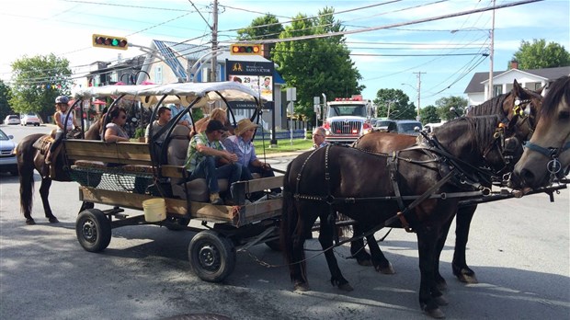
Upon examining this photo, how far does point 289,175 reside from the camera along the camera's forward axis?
5.10 m

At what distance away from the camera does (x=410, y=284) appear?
517 cm

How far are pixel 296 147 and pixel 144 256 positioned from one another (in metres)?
21.2

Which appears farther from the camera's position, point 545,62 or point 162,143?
point 545,62

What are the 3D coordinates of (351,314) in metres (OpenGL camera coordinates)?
(0.66, -1.53, -4.36)

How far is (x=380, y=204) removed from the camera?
4.54 metres

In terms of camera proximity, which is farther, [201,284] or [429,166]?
[201,284]

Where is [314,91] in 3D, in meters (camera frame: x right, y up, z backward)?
(3.15, 7.21, -46.62)

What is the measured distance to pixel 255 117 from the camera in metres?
7.14

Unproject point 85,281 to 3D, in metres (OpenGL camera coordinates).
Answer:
(-2.37, -1.44, -5.25)

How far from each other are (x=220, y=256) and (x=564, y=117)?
12.2 ft

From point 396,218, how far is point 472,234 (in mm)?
3556

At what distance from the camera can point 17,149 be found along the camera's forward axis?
858 centimetres

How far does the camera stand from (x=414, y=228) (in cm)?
452

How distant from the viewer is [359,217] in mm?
4719

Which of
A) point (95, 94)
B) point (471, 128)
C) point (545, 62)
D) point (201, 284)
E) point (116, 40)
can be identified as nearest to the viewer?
point (471, 128)

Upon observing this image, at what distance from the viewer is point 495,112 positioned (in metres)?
4.49

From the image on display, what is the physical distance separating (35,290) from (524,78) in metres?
59.1

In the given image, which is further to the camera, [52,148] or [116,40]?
[116,40]

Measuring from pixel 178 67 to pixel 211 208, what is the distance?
3749 cm

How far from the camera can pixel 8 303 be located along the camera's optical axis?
461 centimetres

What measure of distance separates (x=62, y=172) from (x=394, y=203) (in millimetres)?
6005

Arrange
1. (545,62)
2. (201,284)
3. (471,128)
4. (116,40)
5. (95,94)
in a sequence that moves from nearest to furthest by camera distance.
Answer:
(471,128) → (201,284) → (95,94) → (116,40) → (545,62)
